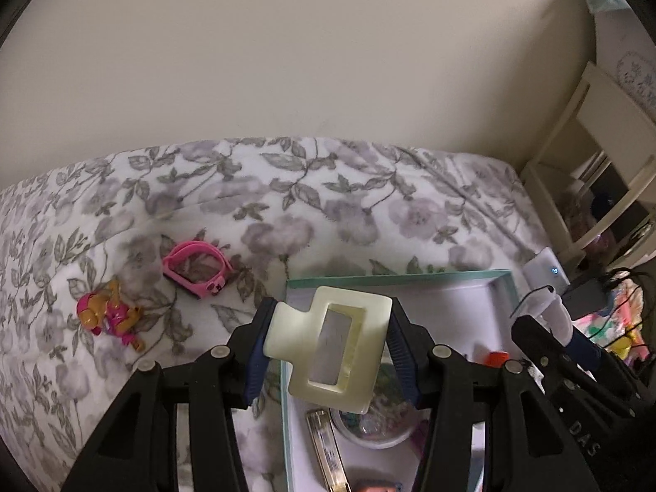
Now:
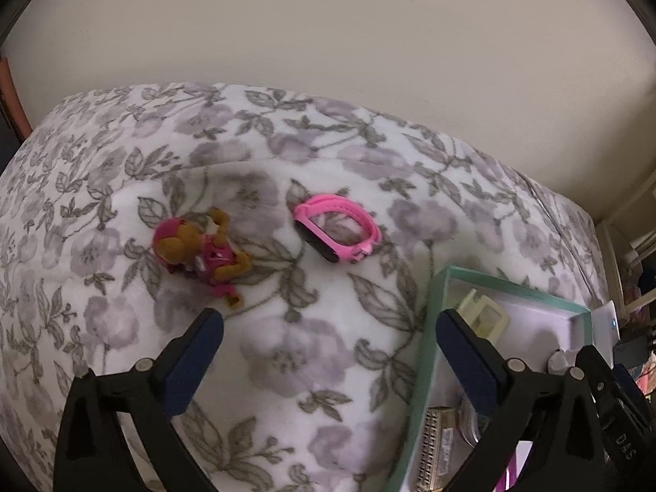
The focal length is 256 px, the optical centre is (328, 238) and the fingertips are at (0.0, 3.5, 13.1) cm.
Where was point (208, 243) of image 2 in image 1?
[109, 307]
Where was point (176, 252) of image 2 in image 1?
[90, 319]
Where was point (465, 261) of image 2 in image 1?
[327, 265]
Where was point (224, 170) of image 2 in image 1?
[116, 241]
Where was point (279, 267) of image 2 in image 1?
[161, 312]
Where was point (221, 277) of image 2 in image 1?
[121, 331]
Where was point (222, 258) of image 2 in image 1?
[119, 317]
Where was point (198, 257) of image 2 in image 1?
[105, 320]
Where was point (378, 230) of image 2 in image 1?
[228, 261]
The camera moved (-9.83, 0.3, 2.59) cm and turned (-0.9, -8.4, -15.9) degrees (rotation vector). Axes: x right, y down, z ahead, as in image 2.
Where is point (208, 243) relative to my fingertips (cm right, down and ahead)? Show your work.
Same point in image 1: (109, 307)
Lens distortion: too large to triangulate
Depth by eye: about 16.3 cm
Right of the camera: about -8.3 cm
Down from the camera: about 0.3 cm
From the fingertips = (right, down, depth) - fingertips = (-8.3, 0.3, 16.3) - (0.0, 3.5, 13.1) = (-8.3, -3.2, 3.2) cm
Between the fingers? no
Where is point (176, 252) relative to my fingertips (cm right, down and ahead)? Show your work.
Same point in image 1: (90, 319)
Lens distortion: too large to triangulate
Depth by eye: about 14.7 cm
Right of the camera: about -9.9 cm
Down from the camera: about 0.9 cm
From the fingertips = (right, down, depth) - fingertips = (-9.9, 0.9, 14.7) - (0.0, 3.5, 13.1) = (-9.9, -2.6, 1.6) cm
Between the fingers? no
